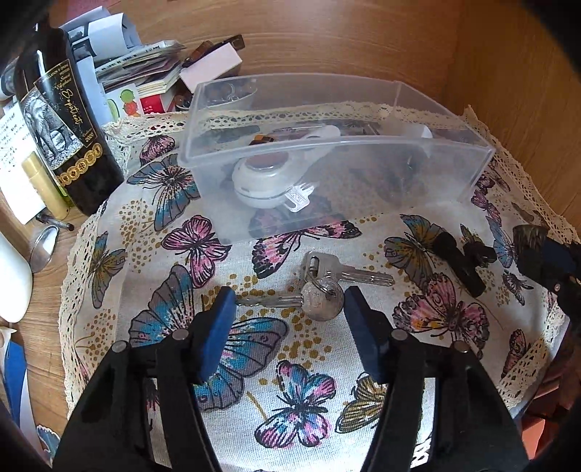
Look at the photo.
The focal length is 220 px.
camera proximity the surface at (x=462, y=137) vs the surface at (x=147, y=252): the surface at (x=147, y=252)
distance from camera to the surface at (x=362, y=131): 10 inches
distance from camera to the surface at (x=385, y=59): 11 inches
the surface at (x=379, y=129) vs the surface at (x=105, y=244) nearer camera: the surface at (x=105, y=244)
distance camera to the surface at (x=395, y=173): 5 inches
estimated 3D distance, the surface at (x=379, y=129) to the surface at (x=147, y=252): 12 inches
